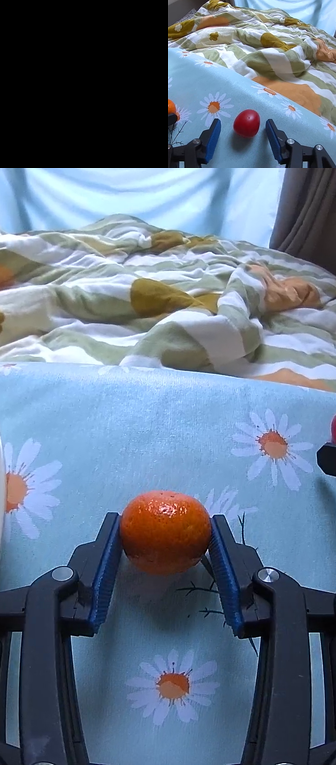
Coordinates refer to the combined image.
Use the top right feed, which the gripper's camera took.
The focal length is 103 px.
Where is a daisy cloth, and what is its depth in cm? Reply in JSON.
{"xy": [202, 82], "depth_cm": 17.7}
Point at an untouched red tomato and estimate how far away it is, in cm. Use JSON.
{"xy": [247, 123], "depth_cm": 10.9}
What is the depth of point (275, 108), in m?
0.137
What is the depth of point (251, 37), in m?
0.490
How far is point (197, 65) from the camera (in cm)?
20.3
